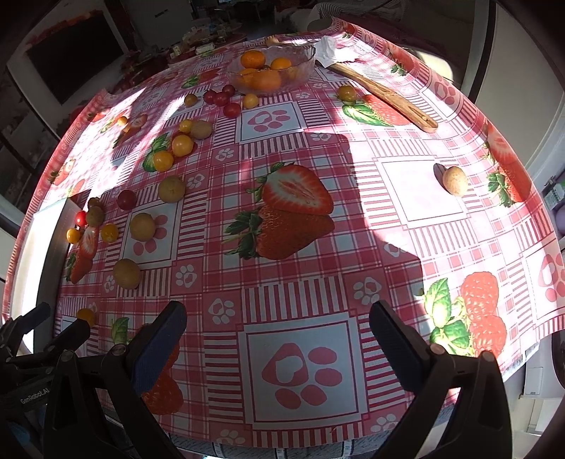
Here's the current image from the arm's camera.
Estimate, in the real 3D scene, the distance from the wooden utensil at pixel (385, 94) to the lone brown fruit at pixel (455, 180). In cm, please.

roughly 15.6 centimetres

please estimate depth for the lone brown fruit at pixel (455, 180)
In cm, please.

roughly 13.0 centimetres

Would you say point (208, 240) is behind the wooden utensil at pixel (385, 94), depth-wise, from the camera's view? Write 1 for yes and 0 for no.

0

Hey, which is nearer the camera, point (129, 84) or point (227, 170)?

point (227, 170)

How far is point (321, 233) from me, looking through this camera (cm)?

roughly 15.1 centimetres

